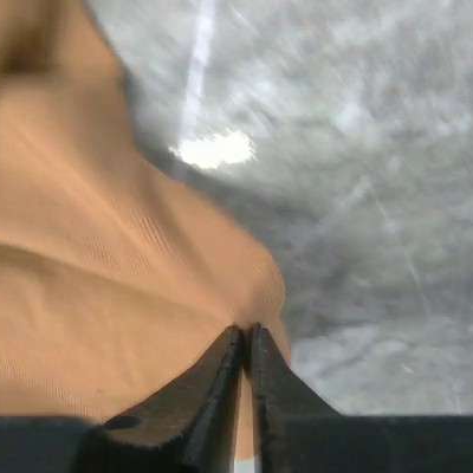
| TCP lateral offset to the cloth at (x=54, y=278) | left 94 millimetres |
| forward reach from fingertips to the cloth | 60 millimetres |
